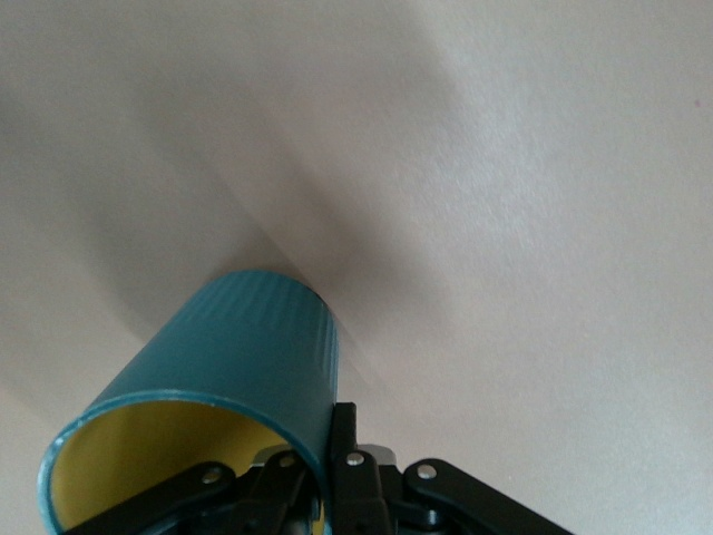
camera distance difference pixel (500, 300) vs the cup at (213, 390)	8.6 cm
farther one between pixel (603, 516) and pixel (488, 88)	pixel (603, 516)
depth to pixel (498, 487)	24.0 cm
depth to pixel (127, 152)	17.8 cm
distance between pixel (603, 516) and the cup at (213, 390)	24.8 cm
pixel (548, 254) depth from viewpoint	18.6 cm
